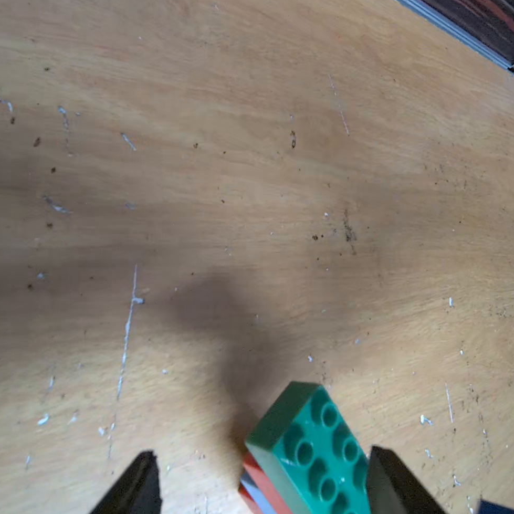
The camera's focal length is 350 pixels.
Prompt: Up or down, in the image from the gripper's camera, to point the fingers at the red block at pixel (265, 484)?
Response: down

Prompt: how far is the green brick at pixel (304, 445) away from the gripper tips
In cm, please. Just the number.
Response: 4.4

Prompt: What left-right shift would put the TCP in line with the red block at pixel (265, 484) in cm?
Response: 0.4 to the right

Prompt: What forward distance along the tool axis separates the fingertips from the red block at pixel (265, 484) in cm? Just the number.
Response: 3.4

